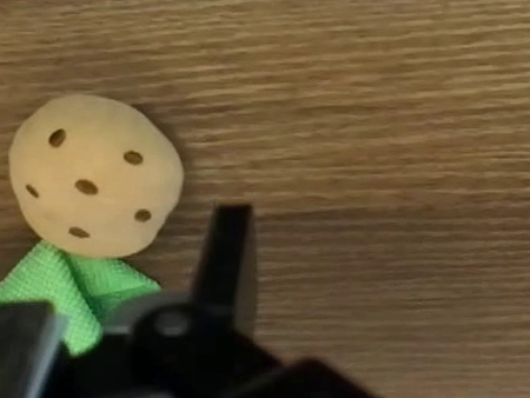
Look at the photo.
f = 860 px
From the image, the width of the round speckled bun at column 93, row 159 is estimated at 2.2 in.
